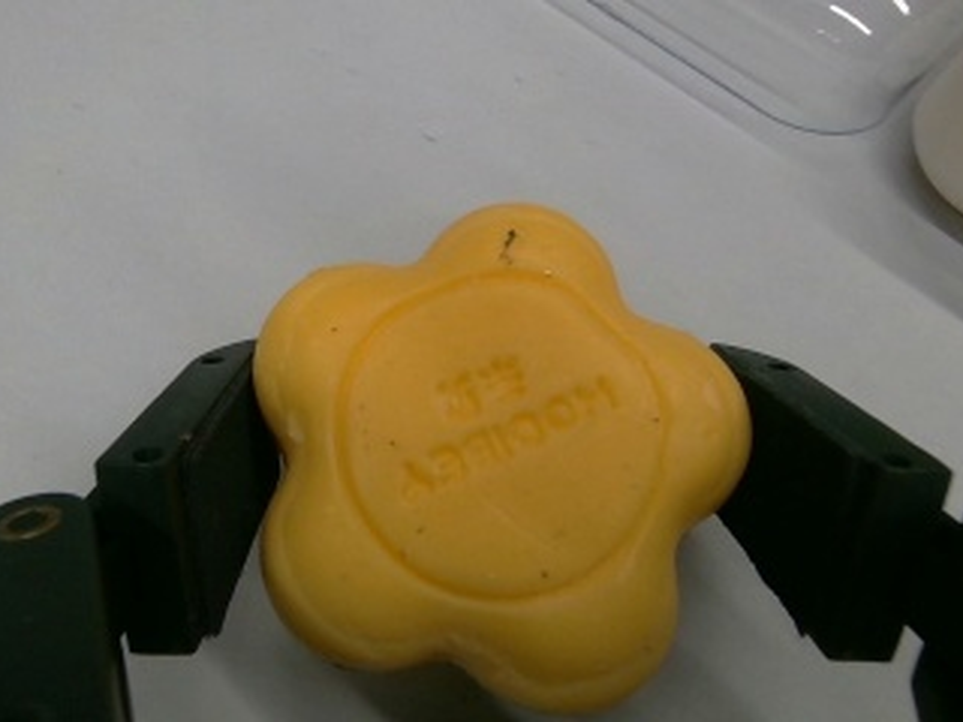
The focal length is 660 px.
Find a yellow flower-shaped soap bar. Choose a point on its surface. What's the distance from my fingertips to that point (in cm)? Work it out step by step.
Where the fingertips would meet: pixel (481, 398), depth ≈ 11.2 cm
Yellow flower-shaped soap bar: pixel (513, 425), depth ≈ 6.7 cm
Ahead = object depth - fingertip depth = 6.7 - 11.2 = -4.5 cm
Right of the fingertips ≈ 0.0 cm
Down from the fingertips ≈ 0.0 cm
Total distance = √(ahead² + right² + down²) = √((-4.5)² + 0.0² + 0.0²) = 4.5 cm
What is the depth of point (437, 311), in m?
0.07
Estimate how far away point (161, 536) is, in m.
0.07
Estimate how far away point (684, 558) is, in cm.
10.7
